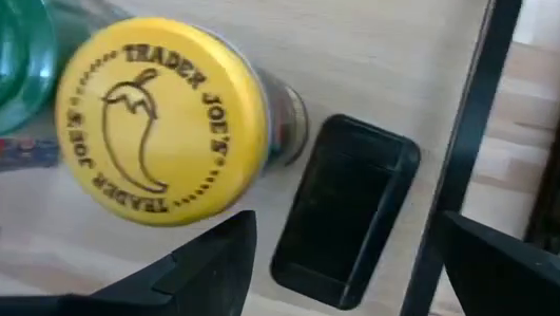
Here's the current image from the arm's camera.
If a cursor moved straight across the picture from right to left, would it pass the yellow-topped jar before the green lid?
yes
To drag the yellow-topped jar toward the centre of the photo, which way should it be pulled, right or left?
right
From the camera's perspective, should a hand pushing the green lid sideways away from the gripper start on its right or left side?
right
